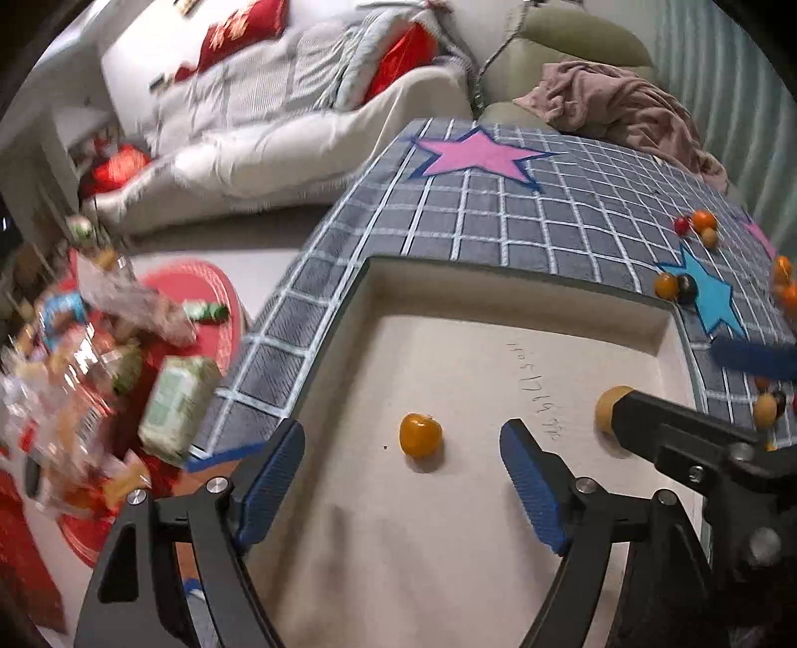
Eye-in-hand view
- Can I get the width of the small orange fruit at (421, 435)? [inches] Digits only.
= 0.8
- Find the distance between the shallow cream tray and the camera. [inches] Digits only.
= 7.2
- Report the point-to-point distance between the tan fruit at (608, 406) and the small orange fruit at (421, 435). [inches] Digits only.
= 3.7
